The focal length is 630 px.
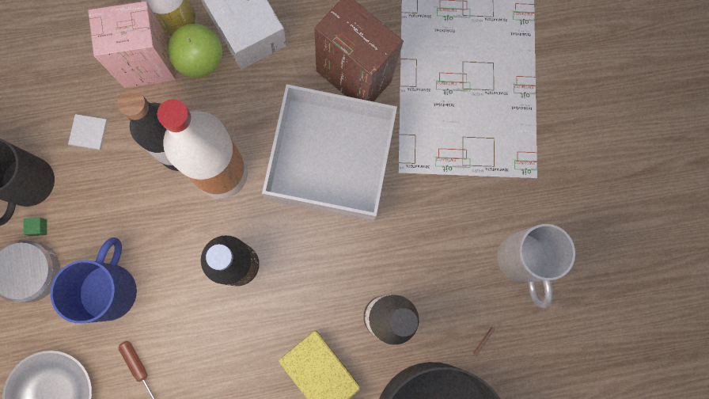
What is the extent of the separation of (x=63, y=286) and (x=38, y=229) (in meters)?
0.107

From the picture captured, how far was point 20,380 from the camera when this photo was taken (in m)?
0.852

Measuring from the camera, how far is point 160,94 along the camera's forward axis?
0.937m

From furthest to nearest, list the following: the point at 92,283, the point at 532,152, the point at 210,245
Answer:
the point at 532,152
the point at 92,283
the point at 210,245

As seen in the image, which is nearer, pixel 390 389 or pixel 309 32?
pixel 390 389

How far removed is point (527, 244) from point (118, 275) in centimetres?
57.7

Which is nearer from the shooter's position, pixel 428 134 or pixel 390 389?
pixel 390 389

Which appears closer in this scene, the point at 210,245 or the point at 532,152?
the point at 210,245

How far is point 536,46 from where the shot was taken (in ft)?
3.206

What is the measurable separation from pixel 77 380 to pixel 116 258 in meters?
0.175

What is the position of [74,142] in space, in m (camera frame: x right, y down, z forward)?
(-0.408, -0.082, 0.912)

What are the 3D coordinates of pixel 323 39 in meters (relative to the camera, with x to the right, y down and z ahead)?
(-0.041, -0.208, 0.812)

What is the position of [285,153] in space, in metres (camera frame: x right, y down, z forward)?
(-0.103, -0.069, 0.929)

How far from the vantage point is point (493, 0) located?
98.6 centimetres

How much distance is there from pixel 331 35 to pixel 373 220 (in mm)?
270

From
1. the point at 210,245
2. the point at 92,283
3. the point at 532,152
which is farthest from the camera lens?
the point at 532,152

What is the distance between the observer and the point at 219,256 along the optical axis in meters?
0.742

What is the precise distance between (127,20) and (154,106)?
15.1 centimetres

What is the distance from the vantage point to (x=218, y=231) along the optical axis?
2.983 feet

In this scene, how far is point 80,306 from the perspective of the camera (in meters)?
0.867

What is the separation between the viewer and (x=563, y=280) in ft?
3.021

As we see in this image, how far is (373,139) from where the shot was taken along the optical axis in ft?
3.078

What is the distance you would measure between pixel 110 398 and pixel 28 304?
177 mm
